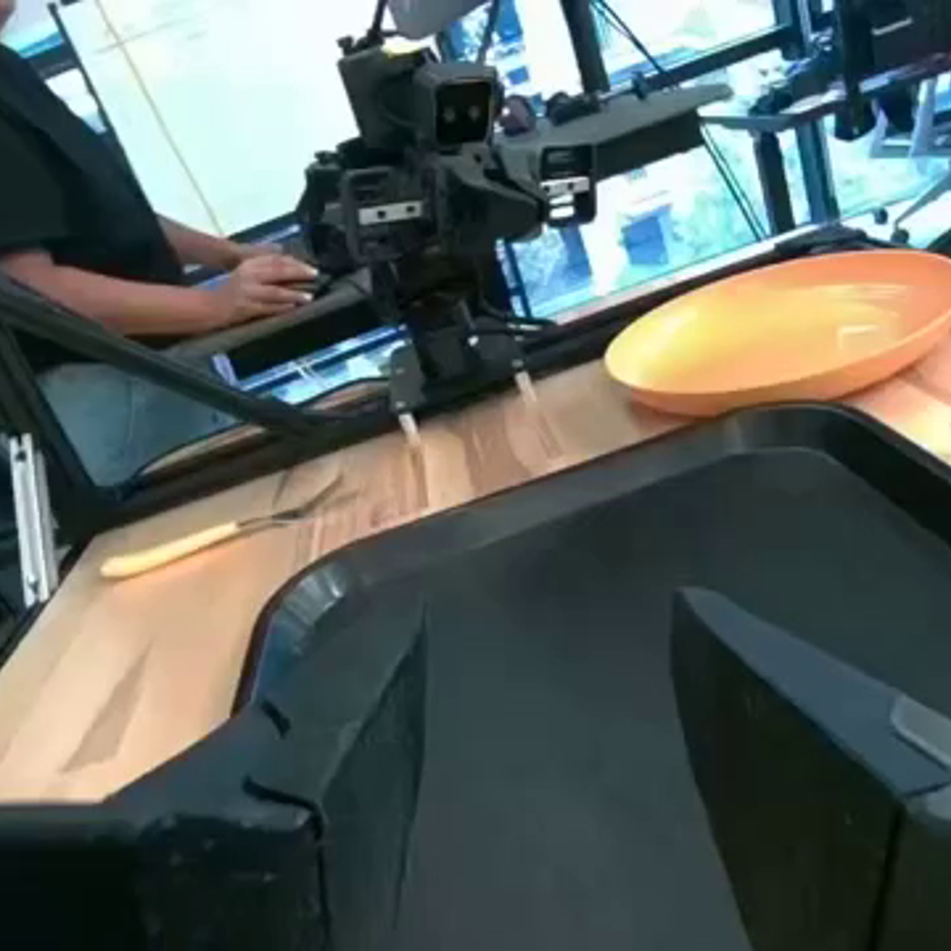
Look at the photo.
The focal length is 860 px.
Would you say the tray at <783, 505> is less than 6 inches from the gripper's fingertips? True or false? Answer: False
